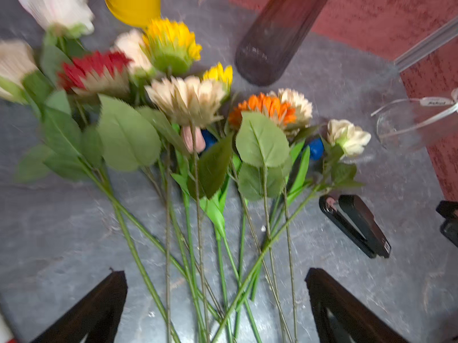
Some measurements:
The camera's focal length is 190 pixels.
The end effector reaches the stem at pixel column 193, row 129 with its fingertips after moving 1.2 inches left, 0.8 inches up and 7.0 inches forward.
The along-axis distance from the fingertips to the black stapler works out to 8.0 inches.
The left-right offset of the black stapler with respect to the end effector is 9.3 inches right.
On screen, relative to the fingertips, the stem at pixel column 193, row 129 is higher.
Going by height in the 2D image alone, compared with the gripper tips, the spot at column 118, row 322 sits lower.
